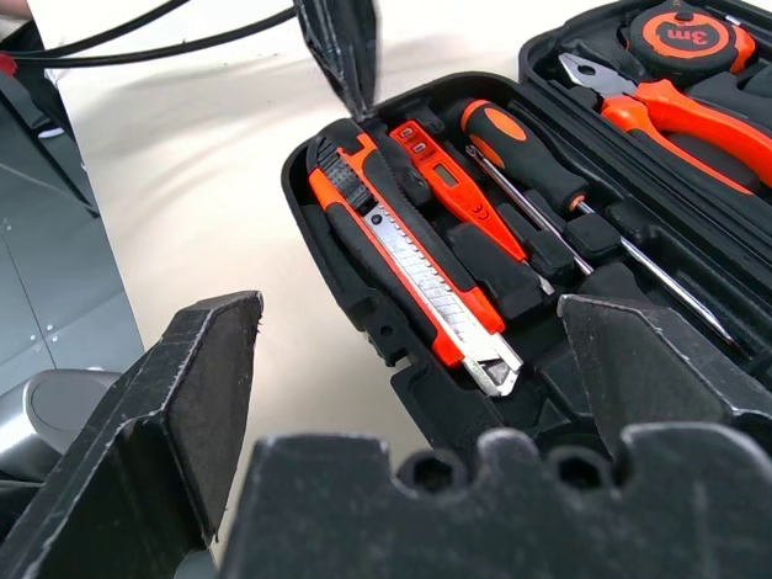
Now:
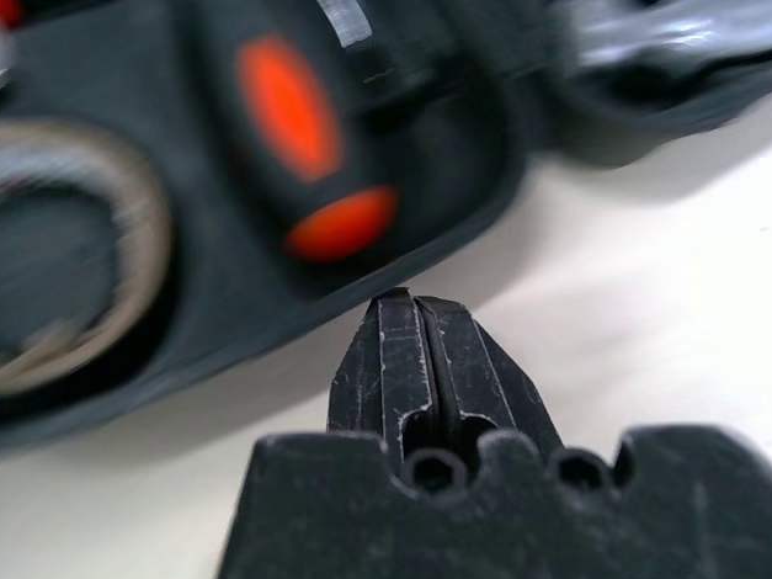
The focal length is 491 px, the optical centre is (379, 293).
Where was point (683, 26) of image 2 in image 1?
out of view
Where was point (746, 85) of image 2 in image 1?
out of view
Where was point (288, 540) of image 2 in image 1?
on the gripper
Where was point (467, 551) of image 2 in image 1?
on the gripper
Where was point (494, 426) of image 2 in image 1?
on the gripper
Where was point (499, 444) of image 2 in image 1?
on the gripper
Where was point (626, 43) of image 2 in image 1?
out of view
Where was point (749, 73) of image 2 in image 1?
out of view
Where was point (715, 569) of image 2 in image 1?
on the gripper
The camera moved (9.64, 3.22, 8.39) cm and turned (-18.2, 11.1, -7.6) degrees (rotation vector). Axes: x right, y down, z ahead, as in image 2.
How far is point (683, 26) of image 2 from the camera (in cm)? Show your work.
Match in image 1: out of view, so can't triangulate
Depth ≈ 12.0 cm
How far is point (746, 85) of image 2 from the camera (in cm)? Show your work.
Match in image 1: out of view, so can't triangulate
Depth ≈ 11.8 cm
